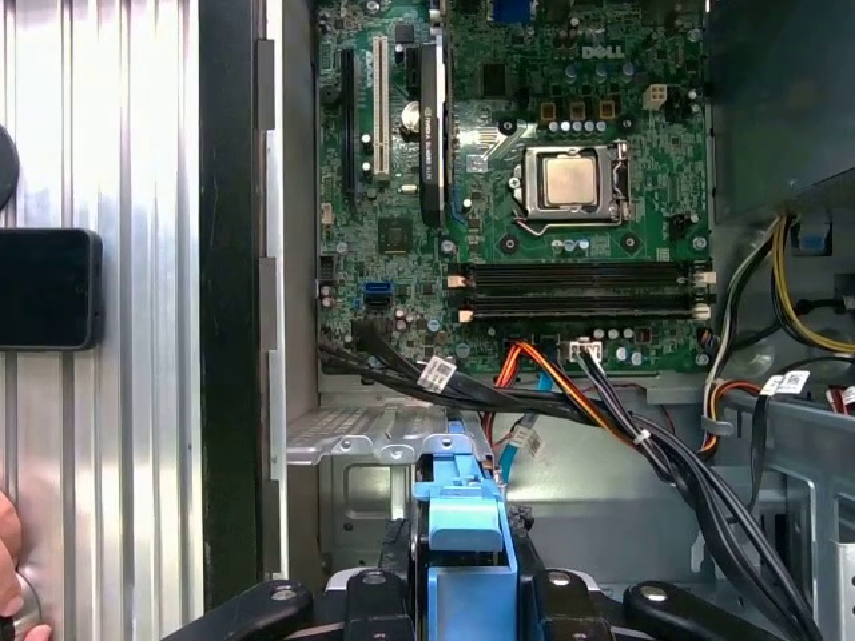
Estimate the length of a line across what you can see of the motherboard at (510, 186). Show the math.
Physical size ≈ 24.5 cm
Opposite edges: (319, 186), (707, 186)
Size in pixels = 707 − 319 = 388 px
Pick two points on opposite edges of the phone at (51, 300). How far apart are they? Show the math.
Physical size ≈ 8.0 cm
Opposite edges: (51, 229), (51, 350)
Size in pixels = 350 − 229 = 121 px
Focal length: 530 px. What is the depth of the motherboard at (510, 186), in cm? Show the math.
Distance from the camera = focal length × physical size ÷ size in pixels = 530 × 24.5 ÷ 388 = 33.5 cm
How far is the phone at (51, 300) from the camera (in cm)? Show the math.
Distance from the camera = focal length × physical size ÷ size in pixels = 530 × 8.0 ÷ 121 = 35.0 cm
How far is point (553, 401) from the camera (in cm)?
28.0
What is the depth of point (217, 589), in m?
0.173
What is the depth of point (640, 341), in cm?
32.4
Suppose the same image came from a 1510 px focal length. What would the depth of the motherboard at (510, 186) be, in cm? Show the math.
Distance from the camera = focal length × physical size ÷ size in pixels = 1510 × 24.5 ÷ 388 = 95.3 cm
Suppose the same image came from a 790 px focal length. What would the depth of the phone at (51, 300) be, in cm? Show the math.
Distance from the camera = focal length × physical size ÷ size in pixels = 790 × 8.0 ÷ 121 = 52.2 cm
